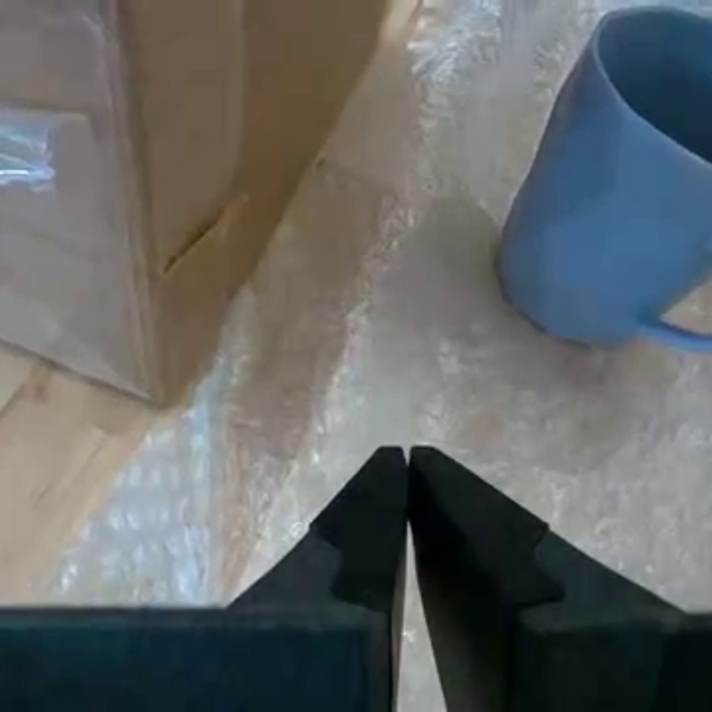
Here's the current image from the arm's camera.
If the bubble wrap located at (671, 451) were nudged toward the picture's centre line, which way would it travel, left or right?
Left
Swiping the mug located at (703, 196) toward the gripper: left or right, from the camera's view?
Left
